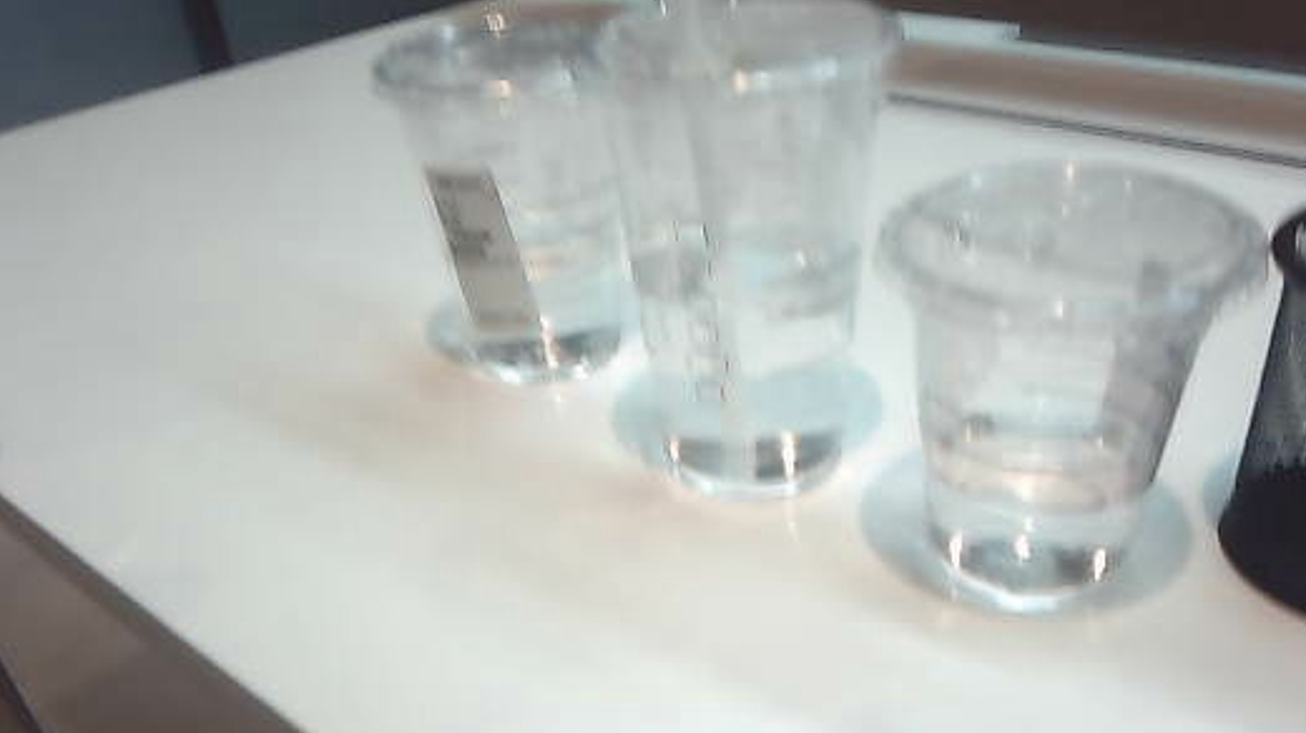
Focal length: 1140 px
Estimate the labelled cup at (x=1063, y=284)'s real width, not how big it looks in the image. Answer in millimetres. roughly 78 millimetres
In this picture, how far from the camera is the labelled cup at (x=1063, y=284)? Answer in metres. roughly 0.271 metres
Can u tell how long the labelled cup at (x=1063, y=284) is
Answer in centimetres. roughly 11.3 centimetres
